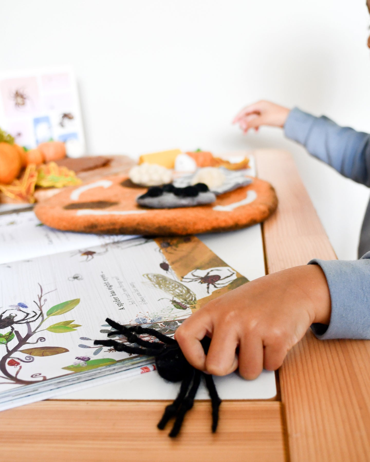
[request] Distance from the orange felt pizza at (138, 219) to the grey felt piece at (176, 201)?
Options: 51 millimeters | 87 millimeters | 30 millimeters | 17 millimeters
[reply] 51 millimeters
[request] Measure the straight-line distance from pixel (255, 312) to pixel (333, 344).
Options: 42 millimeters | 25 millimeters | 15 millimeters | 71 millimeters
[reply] 71 millimeters
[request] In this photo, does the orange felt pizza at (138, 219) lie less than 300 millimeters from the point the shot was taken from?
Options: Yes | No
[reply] No
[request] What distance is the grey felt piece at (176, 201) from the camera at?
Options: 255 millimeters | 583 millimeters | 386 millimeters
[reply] 583 millimeters
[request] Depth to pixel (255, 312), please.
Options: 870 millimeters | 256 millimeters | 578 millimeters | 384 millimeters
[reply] 384 millimeters
